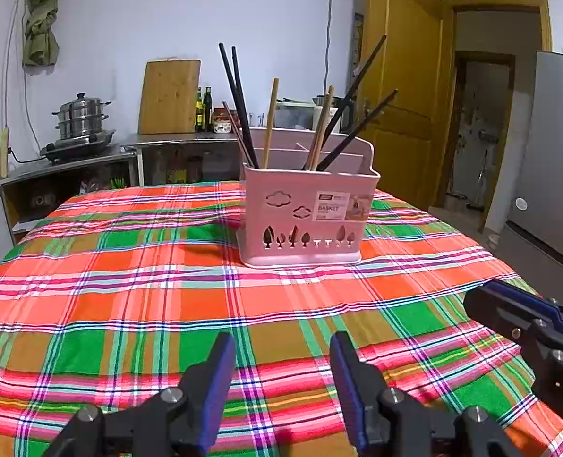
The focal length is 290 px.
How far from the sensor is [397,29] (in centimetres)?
136.1

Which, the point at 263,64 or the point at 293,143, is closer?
the point at 293,143

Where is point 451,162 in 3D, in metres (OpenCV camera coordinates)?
(2.041, -0.858, 3.037)

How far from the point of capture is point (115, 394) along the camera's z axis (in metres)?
0.149

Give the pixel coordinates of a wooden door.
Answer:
(403, 96)

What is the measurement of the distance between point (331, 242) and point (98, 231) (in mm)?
318

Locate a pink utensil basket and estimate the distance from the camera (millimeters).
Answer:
(308,216), 306 millimeters

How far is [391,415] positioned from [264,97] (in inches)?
71.19

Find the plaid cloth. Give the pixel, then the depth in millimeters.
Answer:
[143,299], 240 millimeters

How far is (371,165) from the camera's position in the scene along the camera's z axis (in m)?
0.328

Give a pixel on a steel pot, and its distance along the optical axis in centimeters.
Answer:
(81, 117), 104.6 centimeters

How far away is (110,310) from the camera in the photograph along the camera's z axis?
0.721 feet

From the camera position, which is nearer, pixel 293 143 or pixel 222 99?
pixel 293 143

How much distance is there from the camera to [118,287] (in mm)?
250

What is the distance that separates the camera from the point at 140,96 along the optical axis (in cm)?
139.1

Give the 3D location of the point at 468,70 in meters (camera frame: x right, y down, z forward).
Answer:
(2.287, -2.067, 2.668)

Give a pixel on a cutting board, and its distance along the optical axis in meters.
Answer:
(169, 96), 1.413 meters

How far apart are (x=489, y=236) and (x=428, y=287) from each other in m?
2.783

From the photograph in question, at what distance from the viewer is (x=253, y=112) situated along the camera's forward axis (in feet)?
5.465

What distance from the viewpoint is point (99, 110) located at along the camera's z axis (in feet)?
3.694

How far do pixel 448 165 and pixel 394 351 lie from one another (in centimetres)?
352.4

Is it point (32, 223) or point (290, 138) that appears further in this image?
point (32, 223)
